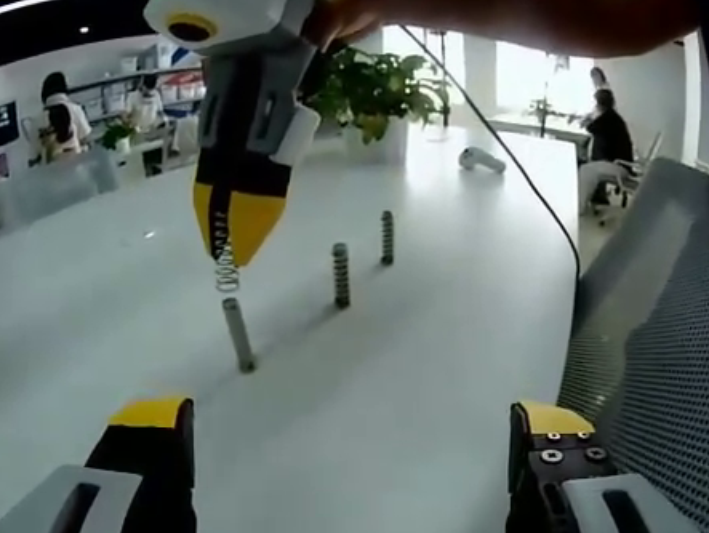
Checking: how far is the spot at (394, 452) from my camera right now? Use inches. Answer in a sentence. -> Measured from the camera, the spot at (394, 452) is 6.6 inches away.
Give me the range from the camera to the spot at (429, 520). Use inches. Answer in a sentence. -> The range from the camera to the spot at (429, 520) is 5.0 inches.
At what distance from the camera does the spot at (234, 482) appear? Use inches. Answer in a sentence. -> Seen from the camera, the spot at (234, 482) lies at a depth of 5.9 inches.
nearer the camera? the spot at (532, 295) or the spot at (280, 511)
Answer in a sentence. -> Checking the spot at (532, 295) against the spot at (280, 511), the one with less depth is the spot at (280, 511).
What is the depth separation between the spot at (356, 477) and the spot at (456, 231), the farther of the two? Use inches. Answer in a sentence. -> The camera's distance to the spot at (456, 231) is greater than its distance to the spot at (356, 477) by 11.2 inches.
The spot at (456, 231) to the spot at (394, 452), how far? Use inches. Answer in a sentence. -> The distance of the spot at (456, 231) from the spot at (394, 452) is about 13.1 inches.
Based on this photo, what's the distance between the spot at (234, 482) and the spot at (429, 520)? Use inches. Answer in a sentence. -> The distance of the spot at (234, 482) from the spot at (429, 520) is about 4.1 inches.
